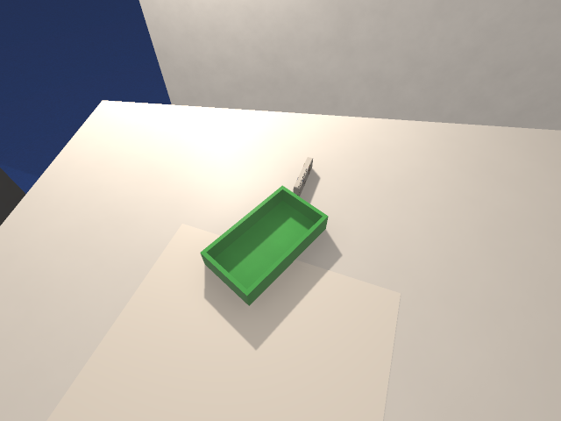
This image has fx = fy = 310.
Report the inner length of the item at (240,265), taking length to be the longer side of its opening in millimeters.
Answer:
118 mm
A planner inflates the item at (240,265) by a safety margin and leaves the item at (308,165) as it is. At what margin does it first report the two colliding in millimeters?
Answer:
12 mm
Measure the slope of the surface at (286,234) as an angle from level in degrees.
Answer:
0 deg
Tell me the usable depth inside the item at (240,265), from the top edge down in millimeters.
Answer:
21 mm
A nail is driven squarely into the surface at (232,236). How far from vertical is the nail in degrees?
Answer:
87 deg
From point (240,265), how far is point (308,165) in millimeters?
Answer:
160 mm
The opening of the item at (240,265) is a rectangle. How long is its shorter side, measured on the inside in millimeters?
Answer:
60 mm
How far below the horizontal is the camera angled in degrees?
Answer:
52 deg
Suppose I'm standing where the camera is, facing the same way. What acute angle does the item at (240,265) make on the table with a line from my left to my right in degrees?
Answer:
48 deg
